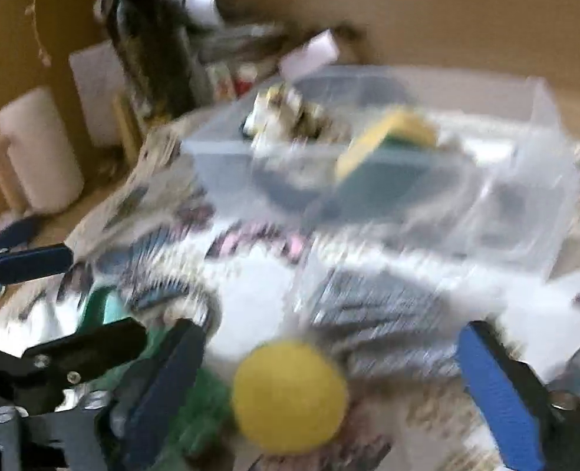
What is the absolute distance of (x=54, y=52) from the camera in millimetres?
369

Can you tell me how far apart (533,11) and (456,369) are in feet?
1.24

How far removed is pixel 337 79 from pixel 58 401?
332 millimetres

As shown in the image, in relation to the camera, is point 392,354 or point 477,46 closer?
point 392,354

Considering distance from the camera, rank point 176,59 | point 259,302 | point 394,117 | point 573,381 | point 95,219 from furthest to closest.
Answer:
point 176,59, point 95,219, point 259,302, point 394,117, point 573,381

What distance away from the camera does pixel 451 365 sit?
0.14 m

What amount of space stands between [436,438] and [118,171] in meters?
0.46

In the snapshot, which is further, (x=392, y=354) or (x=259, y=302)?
(x=259, y=302)

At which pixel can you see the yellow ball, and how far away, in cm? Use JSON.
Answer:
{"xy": [289, 395], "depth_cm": 12.6}

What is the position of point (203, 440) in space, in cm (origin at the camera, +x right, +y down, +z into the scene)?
(-4.0, 8.9, 13.8)

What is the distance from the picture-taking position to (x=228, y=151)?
0.23 metres

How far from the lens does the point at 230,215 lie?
288mm

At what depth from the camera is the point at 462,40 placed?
1.107 feet

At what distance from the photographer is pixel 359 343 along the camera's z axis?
0.15 m

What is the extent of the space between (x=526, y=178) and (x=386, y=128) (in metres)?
0.08

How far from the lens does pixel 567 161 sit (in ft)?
0.48

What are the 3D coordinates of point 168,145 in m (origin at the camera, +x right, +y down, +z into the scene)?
(-0.138, -0.100, 0.385)

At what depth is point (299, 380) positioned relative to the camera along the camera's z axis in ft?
0.42

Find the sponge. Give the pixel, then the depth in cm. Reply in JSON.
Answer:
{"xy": [386, 141], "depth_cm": 18.7}
